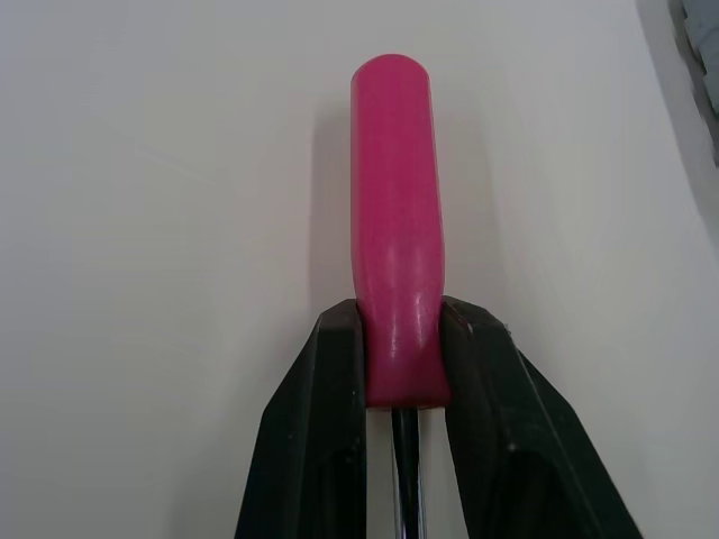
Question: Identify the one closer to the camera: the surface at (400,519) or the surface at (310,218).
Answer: surface at (400,519)

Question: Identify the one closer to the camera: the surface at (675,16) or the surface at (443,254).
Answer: surface at (443,254)

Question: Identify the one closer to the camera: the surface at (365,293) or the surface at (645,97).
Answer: surface at (365,293)

